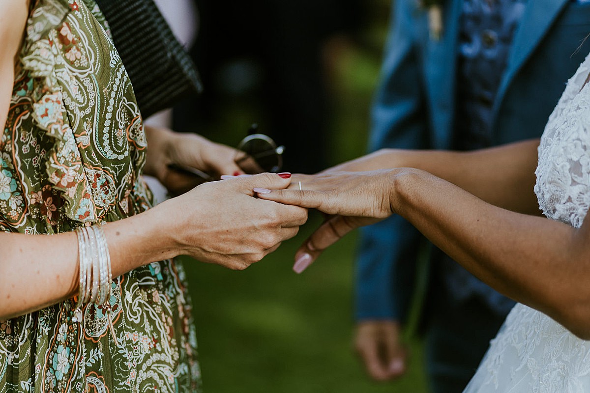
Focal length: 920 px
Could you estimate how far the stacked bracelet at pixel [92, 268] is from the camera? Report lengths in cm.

65.8 centimetres

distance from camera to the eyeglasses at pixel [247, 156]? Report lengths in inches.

32.6 inches

